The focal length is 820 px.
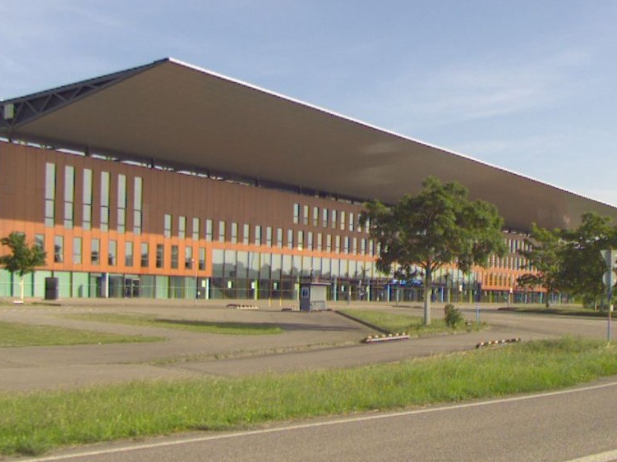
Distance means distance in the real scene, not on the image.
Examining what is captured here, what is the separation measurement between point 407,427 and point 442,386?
361 cm

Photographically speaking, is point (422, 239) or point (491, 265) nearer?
point (422, 239)

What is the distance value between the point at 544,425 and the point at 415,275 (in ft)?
140

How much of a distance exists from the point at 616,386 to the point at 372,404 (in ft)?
19.9

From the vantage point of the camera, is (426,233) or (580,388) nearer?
(580,388)

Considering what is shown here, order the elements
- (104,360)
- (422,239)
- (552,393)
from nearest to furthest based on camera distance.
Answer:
1. (552,393)
2. (104,360)
3. (422,239)

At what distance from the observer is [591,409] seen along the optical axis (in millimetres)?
11900

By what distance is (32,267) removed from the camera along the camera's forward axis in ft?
257

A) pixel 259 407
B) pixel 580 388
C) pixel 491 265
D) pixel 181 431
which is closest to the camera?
pixel 181 431

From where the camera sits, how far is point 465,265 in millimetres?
51966

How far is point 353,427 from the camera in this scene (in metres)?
10.0

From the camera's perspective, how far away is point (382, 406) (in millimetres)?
12114

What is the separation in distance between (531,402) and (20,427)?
775 cm

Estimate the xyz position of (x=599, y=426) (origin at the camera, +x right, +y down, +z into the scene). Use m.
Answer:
(3.70, 2.39, 10.20)

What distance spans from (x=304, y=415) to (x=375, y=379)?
4520 millimetres

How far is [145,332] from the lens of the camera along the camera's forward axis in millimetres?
40248

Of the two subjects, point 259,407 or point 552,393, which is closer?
point 259,407

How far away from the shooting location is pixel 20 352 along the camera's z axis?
28.6 metres

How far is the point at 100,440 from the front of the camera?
8908 mm

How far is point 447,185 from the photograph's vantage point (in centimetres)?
4909

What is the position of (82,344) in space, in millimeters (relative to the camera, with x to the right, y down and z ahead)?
(-9064, 4384, 32501)

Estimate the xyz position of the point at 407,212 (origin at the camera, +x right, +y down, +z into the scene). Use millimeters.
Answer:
(5928, -1001, 49316)

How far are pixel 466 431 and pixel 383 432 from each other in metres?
1.01
